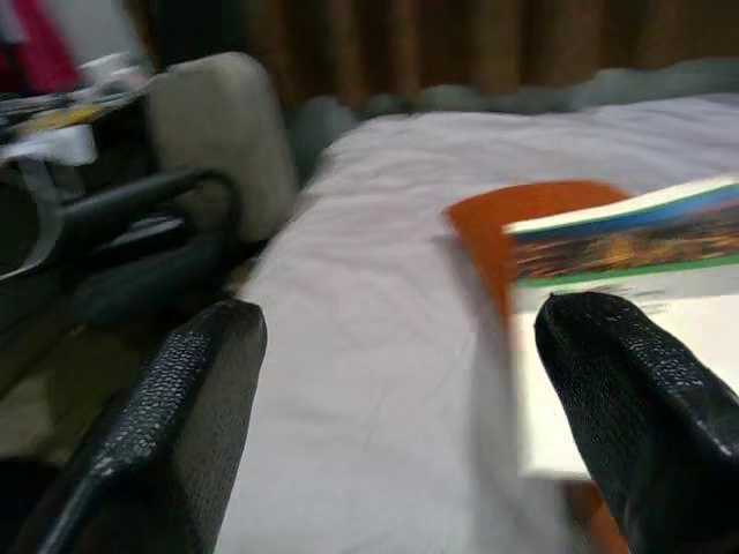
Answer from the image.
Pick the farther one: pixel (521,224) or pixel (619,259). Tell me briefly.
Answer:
Checking pixel (521,224) against pixel (619,259), the farther from the camera turns out to be pixel (521,224).
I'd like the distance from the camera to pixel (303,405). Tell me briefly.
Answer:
The camera is separated from pixel (303,405) by 47.0cm.
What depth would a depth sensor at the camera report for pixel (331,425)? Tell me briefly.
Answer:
Measured from the camera, pixel (331,425) is 44.3cm away.
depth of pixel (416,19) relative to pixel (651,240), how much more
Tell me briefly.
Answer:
The depth gap between pixel (651,240) and the farther pixel (416,19) is 54.4cm.
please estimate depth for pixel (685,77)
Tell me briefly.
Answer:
Pixel (685,77) has a depth from the camera of 96.6cm.
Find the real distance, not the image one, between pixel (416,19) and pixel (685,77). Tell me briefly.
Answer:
The actual distance between pixel (416,19) and pixel (685,77) is close to 56.9cm.
